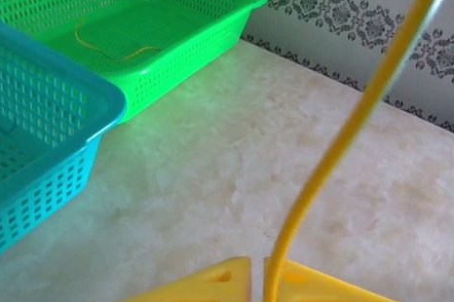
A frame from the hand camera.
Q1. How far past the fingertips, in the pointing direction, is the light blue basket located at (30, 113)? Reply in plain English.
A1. Ignoring sideways offset, the light blue basket located at (30, 113) is ahead of the fingertips along the approach axis by 27.5 centimeters.

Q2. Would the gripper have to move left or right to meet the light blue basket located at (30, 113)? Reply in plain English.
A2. From the hand's current position, the light blue basket located at (30, 113) is to the left.

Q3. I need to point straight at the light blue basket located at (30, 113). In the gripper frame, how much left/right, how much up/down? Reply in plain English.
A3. The sideways and vertical offset from the gripper's axis to the light blue basket located at (30, 113) is 22.3 centimeters left and 7.2 centimeters down.

